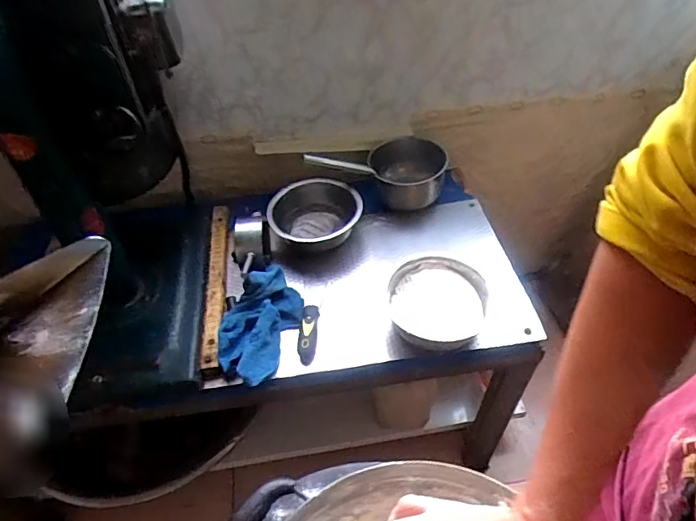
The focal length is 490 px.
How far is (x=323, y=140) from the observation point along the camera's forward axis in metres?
1.061

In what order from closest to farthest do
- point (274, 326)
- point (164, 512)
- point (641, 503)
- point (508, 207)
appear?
point (641, 503)
point (274, 326)
point (164, 512)
point (508, 207)

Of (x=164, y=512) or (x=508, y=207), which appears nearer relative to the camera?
(x=164, y=512)

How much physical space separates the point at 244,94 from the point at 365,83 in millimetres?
251

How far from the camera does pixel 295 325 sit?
0.855 m

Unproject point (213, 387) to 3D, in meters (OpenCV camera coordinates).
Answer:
(-0.212, 0.200, 0.774)

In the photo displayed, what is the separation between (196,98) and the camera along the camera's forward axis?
981mm

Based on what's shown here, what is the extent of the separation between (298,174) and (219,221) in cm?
22.9

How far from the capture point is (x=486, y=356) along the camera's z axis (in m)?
0.816

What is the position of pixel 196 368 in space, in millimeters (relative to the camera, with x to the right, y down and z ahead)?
(-236, 168, 769)

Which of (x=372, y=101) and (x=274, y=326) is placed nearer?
(x=274, y=326)

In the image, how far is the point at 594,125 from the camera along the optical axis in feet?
3.799

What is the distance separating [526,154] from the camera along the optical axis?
116.5 cm

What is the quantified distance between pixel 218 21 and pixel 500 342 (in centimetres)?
73.6

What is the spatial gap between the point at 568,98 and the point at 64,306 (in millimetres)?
1064

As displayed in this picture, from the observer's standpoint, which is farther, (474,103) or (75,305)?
(474,103)

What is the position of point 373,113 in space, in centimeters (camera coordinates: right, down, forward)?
(5.6, -31.9, 106.8)

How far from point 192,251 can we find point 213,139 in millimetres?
278

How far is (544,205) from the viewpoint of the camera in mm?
1275

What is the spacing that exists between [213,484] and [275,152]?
2.528 feet

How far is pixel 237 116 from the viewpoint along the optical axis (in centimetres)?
103.4

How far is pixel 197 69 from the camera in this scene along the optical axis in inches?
36.71

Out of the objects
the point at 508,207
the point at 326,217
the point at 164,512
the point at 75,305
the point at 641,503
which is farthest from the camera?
the point at 508,207
